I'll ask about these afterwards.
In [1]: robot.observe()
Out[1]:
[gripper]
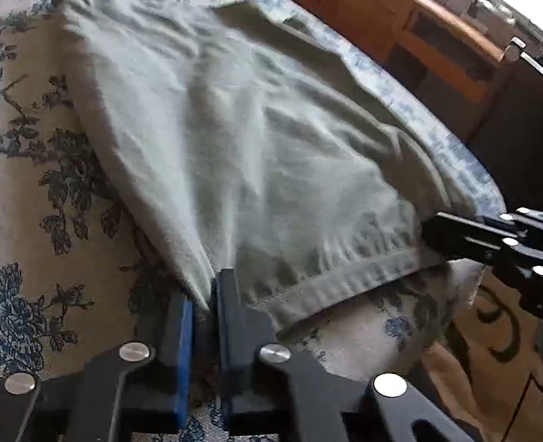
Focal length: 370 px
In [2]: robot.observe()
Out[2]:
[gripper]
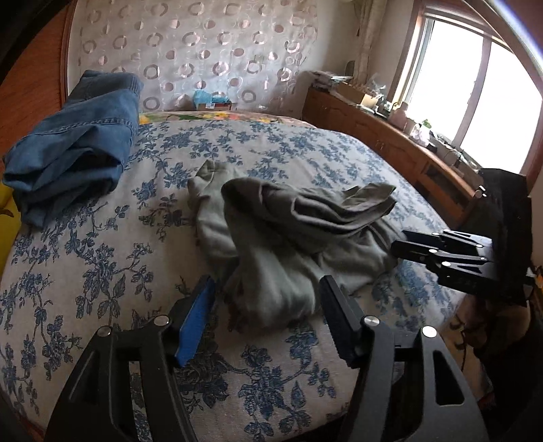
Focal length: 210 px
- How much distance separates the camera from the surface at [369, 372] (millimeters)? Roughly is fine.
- 47mm
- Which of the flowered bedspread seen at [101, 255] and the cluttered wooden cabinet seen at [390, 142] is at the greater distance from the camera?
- The cluttered wooden cabinet
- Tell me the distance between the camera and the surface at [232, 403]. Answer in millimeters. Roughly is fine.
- 91mm
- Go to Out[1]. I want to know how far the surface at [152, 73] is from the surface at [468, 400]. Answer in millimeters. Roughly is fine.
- 551mm
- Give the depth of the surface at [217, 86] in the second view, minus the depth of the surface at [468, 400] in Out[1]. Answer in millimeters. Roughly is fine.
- 1157mm
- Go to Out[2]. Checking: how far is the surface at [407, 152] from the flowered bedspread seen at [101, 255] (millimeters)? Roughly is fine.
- 1615mm
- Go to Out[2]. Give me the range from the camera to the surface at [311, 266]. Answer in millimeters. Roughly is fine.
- 147mm
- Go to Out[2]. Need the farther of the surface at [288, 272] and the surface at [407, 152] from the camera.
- The surface at [407, 152]
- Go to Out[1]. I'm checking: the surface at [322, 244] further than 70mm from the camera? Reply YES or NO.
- YES
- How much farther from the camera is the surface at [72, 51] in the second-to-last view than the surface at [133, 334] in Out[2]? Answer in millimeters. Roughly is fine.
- 109mm
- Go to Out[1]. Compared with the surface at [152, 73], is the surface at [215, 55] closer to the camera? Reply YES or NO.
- NO
